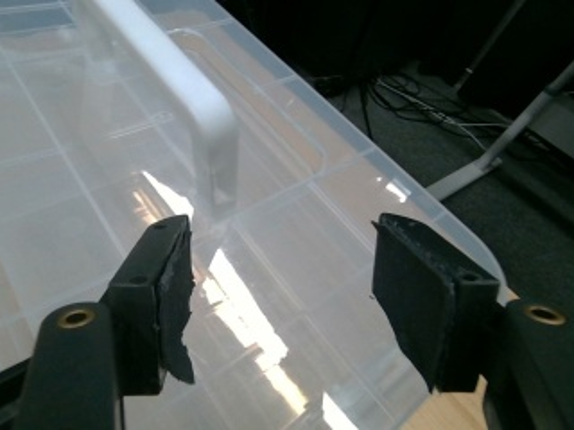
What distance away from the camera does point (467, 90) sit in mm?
1930

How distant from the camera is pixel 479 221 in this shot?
1.466 m

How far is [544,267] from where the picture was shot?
141.1 centimetres

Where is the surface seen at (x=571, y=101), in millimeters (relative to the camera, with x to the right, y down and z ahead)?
(930, -375, 1369)

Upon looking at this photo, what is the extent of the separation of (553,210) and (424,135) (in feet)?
1.857

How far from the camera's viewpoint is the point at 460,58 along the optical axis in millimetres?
1905

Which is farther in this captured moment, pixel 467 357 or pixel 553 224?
pixel 553 224

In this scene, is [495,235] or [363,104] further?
[363,104]

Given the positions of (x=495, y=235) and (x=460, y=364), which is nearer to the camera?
(x=460, y=364)

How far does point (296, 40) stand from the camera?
5.322 ft

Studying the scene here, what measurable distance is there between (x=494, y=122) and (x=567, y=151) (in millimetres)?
489

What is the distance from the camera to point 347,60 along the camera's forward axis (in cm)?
154.5

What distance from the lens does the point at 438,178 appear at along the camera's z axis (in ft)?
5.048

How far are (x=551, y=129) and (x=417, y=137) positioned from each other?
0.446 metres

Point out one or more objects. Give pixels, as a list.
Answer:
- handle (174, 85)
- lid (51, 180)

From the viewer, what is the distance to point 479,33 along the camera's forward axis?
5.890 feet

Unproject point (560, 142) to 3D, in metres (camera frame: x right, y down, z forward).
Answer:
(0.929, -0.248, 1.417)

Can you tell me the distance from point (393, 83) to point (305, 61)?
46.8 cm
